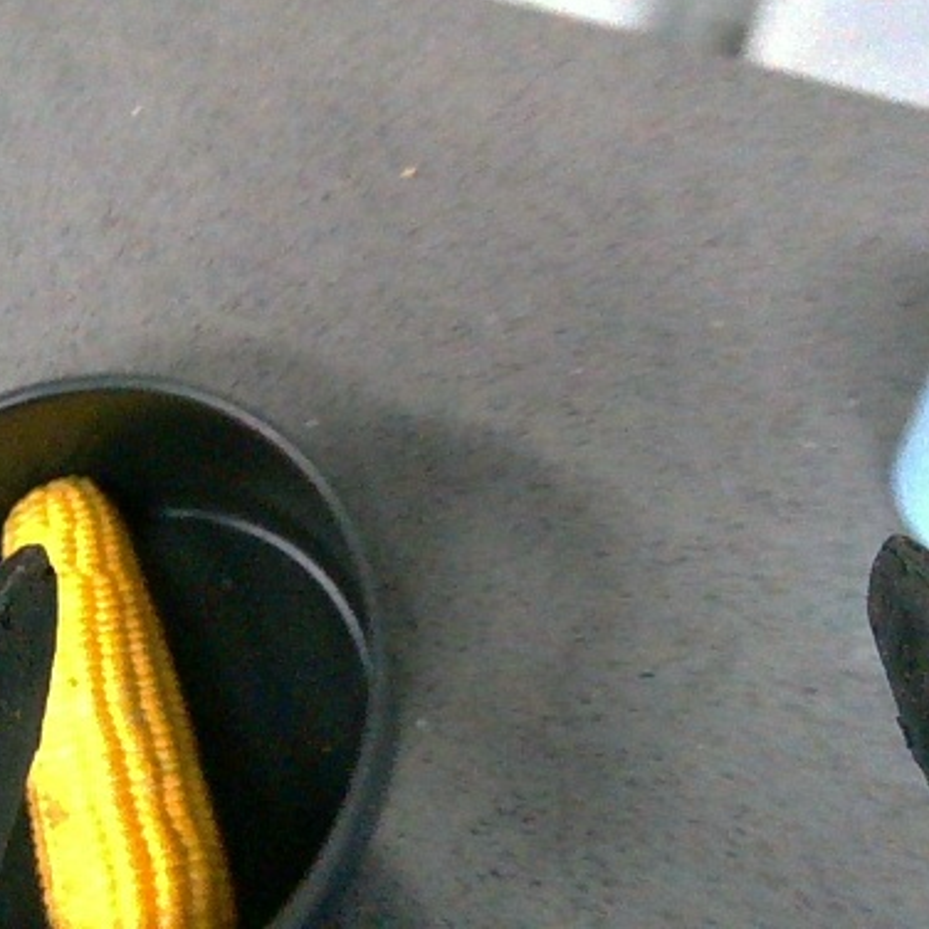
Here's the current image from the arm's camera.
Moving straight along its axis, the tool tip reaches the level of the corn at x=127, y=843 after 7.5 cm.
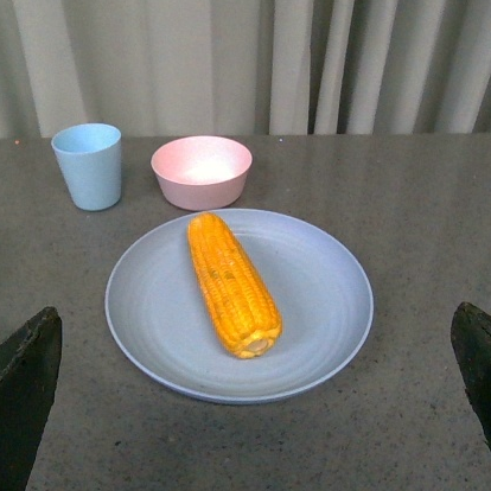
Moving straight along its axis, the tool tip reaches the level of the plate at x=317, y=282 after 26.8 cm.
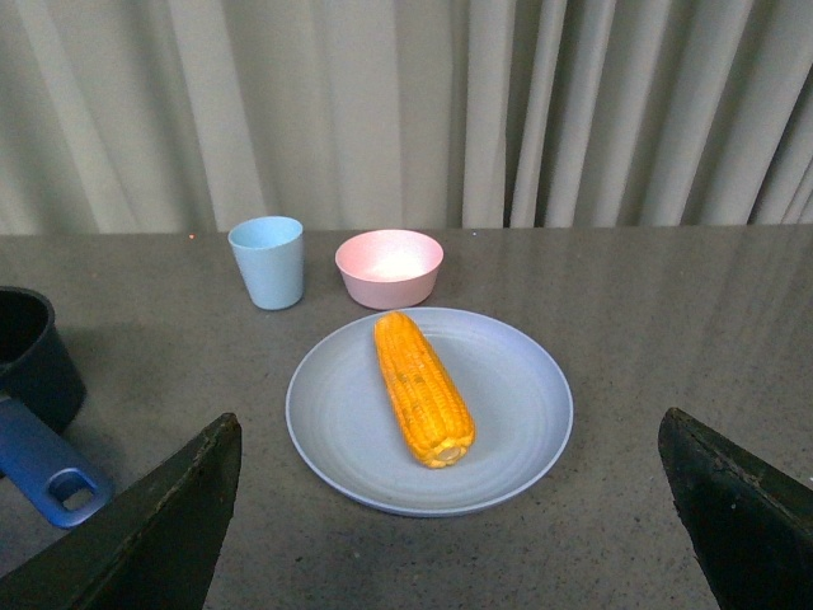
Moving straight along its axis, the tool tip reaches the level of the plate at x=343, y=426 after 22.5 cm.
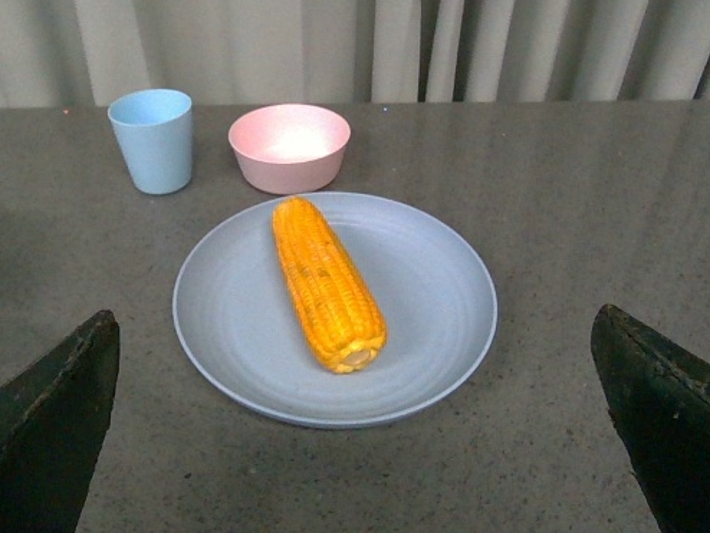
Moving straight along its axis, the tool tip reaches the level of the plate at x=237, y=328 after 22.3 cm.
